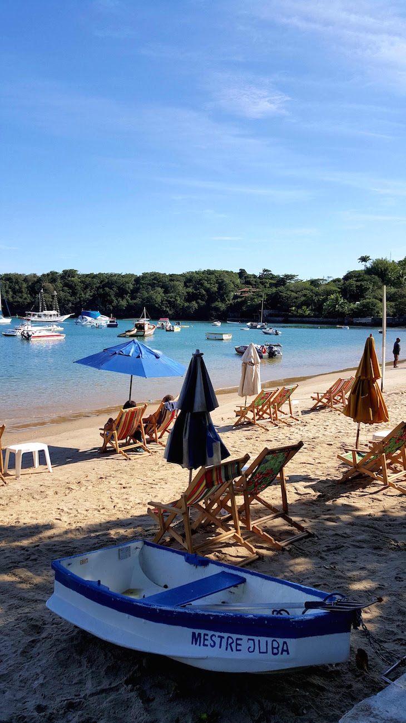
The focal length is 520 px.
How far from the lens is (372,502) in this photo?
236 inches

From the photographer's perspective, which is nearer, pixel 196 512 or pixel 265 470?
pixel 265 470

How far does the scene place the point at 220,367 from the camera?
1224 inches

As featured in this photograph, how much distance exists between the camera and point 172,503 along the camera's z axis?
524 centimetres

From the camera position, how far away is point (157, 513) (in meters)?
4.95

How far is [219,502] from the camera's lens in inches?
193

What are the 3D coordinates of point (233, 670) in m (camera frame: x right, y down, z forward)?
(0.16, 1.60, 2.69)

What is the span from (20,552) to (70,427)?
7.79 m

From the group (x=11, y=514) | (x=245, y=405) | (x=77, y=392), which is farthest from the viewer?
(x=77, y=392)

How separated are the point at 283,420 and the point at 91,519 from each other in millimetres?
6642

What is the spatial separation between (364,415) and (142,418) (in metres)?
3.94

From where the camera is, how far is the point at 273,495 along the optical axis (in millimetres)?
6324

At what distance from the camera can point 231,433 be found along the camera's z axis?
1045cm

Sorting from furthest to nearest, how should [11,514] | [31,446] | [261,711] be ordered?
[31,446], [11,514], [261,711]

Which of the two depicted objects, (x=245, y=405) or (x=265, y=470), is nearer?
(x=265, y=470)

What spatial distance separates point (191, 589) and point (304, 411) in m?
10.1

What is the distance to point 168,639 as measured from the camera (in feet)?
9.29

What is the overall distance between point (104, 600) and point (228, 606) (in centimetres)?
73

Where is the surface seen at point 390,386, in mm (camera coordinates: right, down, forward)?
(6623, 896, 18375)

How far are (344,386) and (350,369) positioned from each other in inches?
691

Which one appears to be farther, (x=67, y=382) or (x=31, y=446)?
(x=67, y=382)

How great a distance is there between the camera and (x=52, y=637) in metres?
3.42

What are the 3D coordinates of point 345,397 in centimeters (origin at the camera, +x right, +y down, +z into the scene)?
(399, 102, 1453)
